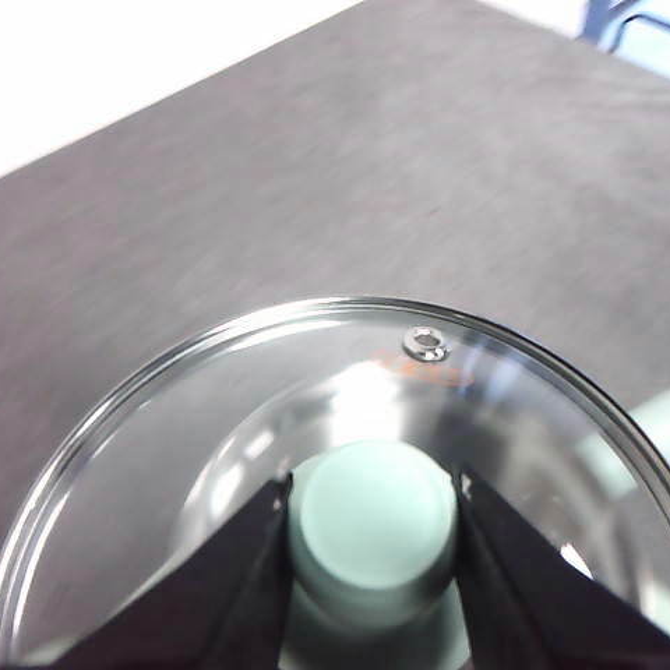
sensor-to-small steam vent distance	17.6 centimetres
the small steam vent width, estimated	1.2 centimetres
